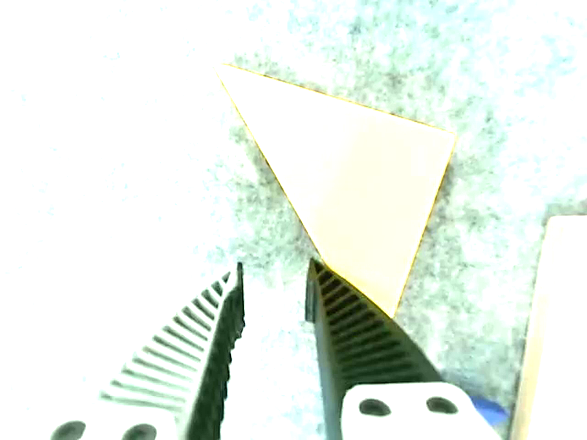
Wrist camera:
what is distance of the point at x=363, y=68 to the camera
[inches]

4.8 inches.

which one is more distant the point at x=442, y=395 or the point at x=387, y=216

The point at x=387, y=216.

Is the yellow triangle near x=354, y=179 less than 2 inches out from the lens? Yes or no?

No.

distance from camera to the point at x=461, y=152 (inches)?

5.1 inches.

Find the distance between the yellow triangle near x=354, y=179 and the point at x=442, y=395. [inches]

2.4 inches.

